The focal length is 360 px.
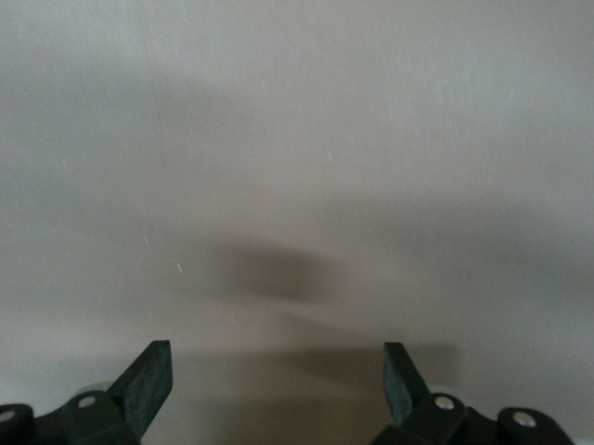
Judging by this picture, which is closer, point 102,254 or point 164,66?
point 164,66

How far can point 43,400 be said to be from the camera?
9.37 inches

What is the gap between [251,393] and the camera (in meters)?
0.238

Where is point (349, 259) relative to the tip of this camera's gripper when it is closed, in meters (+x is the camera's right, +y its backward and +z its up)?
(0.039, -0.047, 0.043)

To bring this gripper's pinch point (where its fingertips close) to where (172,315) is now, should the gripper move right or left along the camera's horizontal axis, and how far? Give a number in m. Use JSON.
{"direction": "left", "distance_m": 0.068}

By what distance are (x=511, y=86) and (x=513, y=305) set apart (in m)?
0.128

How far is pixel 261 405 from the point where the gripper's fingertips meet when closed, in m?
0.098

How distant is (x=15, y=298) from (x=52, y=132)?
0.107 m

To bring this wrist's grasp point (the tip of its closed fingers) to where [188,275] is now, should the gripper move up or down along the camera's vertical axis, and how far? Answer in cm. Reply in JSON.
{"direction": "up", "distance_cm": 3.3}

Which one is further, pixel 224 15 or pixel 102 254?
pixel 102 254

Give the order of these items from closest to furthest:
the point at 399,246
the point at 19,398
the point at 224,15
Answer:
the point at 224,15
the point at 399,246
the point at 19,398

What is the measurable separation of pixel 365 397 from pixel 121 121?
22.5cm

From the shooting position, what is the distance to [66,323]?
0.727ft

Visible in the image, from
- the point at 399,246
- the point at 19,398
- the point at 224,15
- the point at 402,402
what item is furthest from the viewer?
the point at 19,398

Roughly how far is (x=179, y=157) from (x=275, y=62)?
0.070m

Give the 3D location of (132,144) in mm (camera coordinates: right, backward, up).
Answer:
(-90, -191, 44)

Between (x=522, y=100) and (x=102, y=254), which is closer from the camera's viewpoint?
(x=522, y=100)

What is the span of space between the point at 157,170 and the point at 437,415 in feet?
0.564

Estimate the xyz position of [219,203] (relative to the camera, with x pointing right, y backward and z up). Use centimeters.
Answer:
(-4.5, -20.1, 1.3)

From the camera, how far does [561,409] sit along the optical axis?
244 mm

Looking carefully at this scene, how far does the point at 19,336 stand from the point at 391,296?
0.233 m

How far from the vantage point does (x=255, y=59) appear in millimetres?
180

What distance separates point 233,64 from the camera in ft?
0.592

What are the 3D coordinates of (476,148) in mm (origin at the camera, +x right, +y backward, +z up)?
(95, -193, 42)

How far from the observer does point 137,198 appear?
0.655ft

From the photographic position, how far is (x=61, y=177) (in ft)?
0.643

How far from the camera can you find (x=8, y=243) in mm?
206
